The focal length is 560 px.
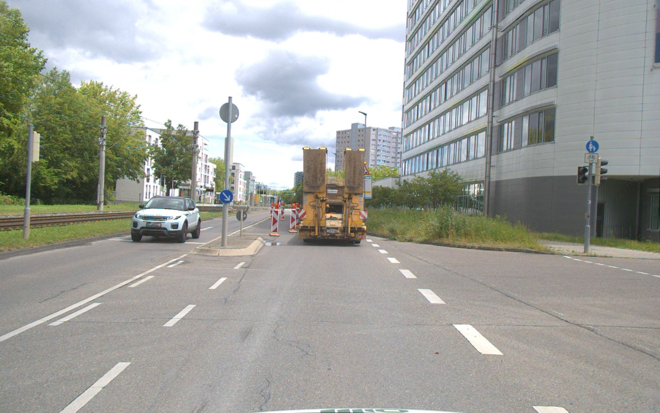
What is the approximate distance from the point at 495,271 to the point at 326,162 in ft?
27.3

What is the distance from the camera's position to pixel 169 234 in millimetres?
20265

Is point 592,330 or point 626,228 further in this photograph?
point 626,228

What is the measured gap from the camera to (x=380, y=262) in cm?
1510

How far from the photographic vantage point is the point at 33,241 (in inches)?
622

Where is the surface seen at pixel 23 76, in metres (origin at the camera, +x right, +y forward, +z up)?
(-20.18, 35.96, 7.81)

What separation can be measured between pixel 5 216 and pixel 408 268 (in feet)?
96.6

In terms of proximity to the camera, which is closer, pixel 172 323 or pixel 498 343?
pixel 498 343

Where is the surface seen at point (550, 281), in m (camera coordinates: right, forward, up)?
(4.53, 11.69, -1.57)

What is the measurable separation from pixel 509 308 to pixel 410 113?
69.3 meters

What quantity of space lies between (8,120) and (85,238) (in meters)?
31.8

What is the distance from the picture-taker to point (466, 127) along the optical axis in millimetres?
50742

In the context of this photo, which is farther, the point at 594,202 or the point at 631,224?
the point at 631,224

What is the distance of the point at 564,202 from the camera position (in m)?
33.4

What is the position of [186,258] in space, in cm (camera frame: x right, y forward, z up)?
(-401, 1492, -142)

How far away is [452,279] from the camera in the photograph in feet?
38.9

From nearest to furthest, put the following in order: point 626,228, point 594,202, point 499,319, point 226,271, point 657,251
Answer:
point 499,319 → point 226,271 → point 657,251 → point 594,202 → point 626,228

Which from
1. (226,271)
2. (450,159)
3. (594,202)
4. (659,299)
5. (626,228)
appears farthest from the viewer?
(450,159)

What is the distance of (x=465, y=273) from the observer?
13.0 meters

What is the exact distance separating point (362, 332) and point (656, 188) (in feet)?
96.6

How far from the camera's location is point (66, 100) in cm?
6887

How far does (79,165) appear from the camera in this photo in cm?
7021

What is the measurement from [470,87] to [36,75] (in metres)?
34.6
